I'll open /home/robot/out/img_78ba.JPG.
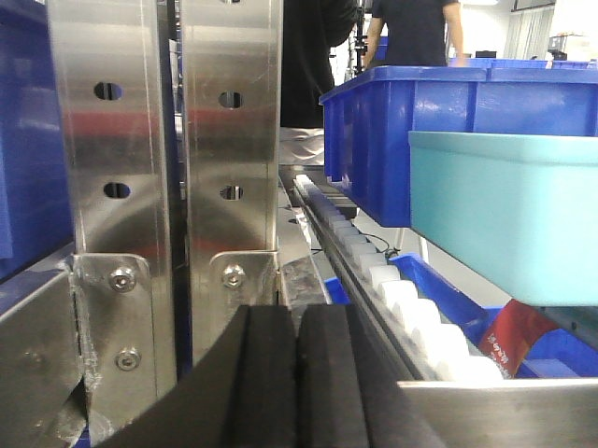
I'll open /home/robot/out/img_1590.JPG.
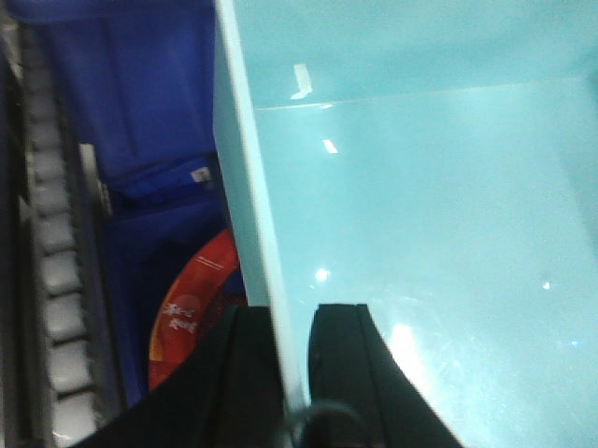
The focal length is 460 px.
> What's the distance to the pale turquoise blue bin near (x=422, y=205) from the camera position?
It's 23.9 cm away.
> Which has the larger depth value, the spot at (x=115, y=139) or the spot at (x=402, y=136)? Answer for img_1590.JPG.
I think the spot at (x=115, y=139).
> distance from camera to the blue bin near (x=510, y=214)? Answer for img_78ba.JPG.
About 30.3 cm from the camera.
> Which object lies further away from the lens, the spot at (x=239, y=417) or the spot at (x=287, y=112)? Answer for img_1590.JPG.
The spot at (x=287, y=112) sits farther back.
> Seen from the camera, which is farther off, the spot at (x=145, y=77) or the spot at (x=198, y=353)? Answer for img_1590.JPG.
The spot at (x=145, y=77) is deeper.
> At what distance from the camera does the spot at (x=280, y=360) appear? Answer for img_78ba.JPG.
8.9 cm, roughly.
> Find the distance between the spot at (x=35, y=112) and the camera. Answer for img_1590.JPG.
Depth: 46.1 cm.
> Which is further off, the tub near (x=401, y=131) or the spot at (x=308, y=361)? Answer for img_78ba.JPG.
The tub near (x=401, y=131), I'd say.
